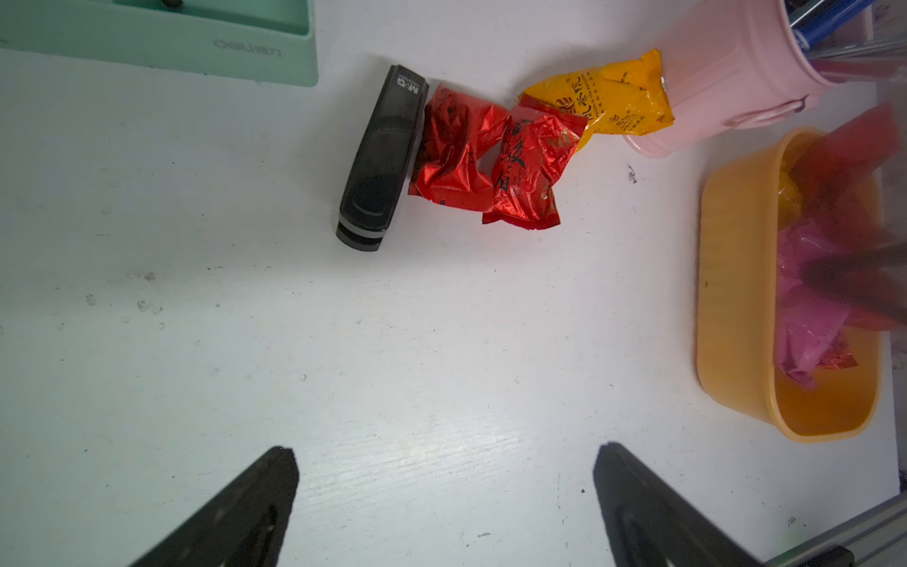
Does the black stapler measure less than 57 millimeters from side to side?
Yes.
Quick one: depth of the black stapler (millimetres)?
178
